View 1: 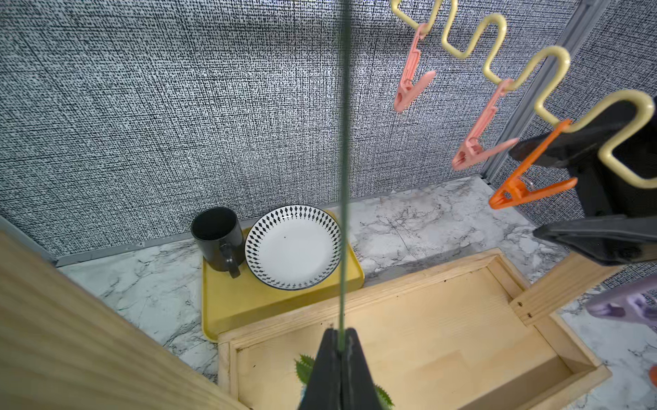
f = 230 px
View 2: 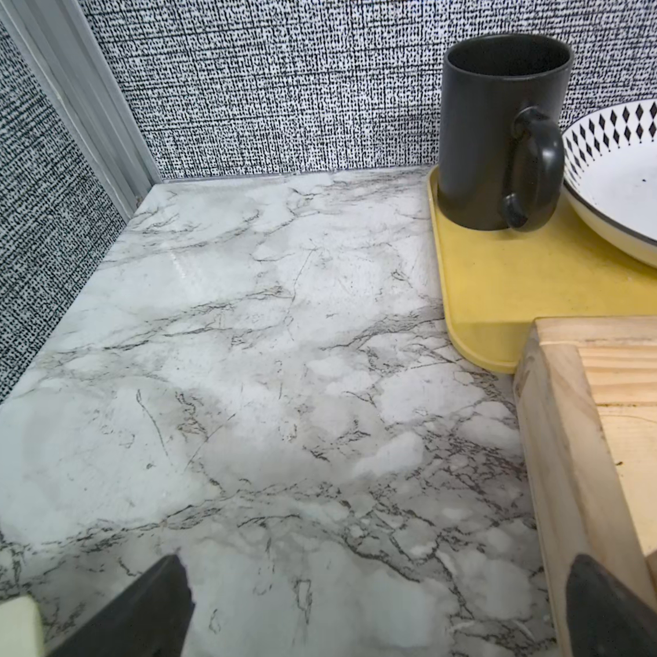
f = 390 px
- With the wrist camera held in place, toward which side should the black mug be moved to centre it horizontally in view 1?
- right
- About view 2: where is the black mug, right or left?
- right
